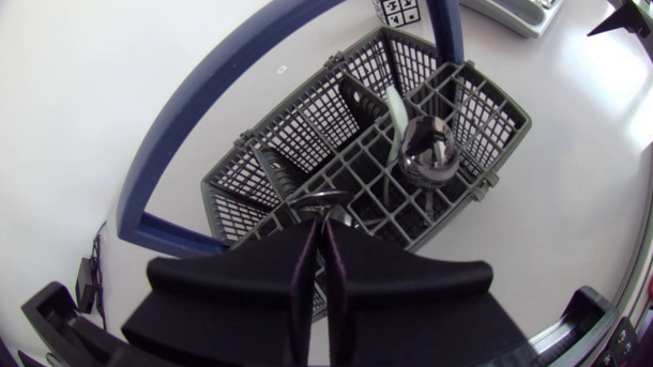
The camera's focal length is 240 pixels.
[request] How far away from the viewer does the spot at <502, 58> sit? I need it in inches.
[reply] Approx. 9.3 in
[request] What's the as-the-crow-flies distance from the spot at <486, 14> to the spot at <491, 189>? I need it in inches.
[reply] Approx. 11.4 in
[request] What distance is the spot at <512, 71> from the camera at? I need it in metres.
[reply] Approx. 0.225 m
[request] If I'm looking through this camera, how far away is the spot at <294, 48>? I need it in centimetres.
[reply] Approx. 39.7 cm
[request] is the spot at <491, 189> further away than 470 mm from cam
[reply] No
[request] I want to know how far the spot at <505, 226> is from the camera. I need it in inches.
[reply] Approx. 7.5 in
